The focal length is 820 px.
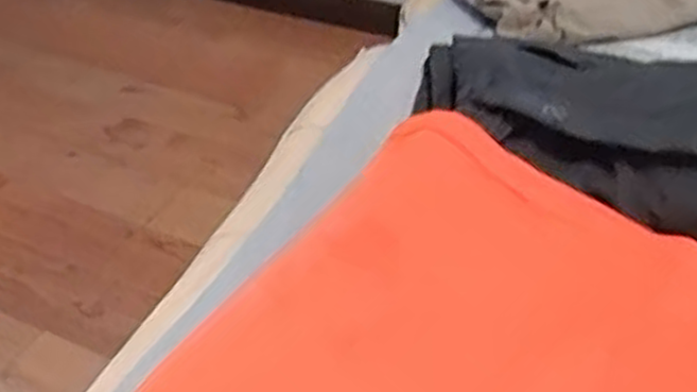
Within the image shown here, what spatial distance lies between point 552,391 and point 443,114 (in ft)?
0.65

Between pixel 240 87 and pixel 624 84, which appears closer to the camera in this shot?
pixel 624 84

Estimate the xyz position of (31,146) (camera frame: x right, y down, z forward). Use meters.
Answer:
(-0.648, -0.101, 1.636)

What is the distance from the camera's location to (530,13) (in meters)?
0.76

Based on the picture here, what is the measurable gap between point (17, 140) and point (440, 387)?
1350 mm

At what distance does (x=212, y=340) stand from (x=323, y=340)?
7.9cm

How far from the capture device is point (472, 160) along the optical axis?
1.870 ft

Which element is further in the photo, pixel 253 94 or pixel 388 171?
pixel 253 94

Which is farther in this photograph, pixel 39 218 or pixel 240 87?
pixel 240 87

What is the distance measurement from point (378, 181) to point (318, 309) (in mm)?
100

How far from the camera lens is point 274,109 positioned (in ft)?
5.58

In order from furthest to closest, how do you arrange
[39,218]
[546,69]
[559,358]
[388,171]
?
[39,218], [546,69], [388,171], [559,358]

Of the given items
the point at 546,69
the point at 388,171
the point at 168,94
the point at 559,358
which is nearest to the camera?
the point at 559,358

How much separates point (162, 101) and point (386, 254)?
119.5 centimetres

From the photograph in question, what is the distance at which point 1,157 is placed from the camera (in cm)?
161.4

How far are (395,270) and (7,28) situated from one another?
1.97m

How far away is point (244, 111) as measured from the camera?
67.19 inches

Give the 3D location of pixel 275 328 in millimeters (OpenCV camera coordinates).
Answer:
(-52, 94, 574)

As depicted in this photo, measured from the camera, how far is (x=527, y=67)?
642 mm

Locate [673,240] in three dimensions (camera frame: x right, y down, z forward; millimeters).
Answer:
(208, 29, 542)

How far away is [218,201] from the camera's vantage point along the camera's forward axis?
1453mm

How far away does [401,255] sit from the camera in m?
0.57

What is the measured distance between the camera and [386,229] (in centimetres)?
57.5
